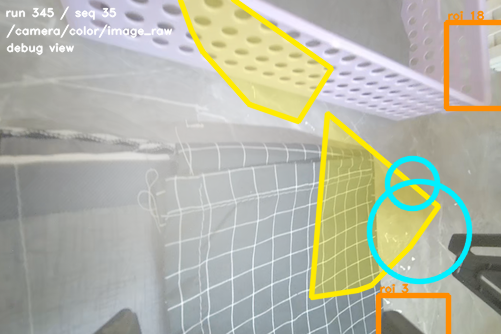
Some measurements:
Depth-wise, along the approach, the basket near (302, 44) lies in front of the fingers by 10 cm.
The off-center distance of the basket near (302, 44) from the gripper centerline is 3 cm to the right.
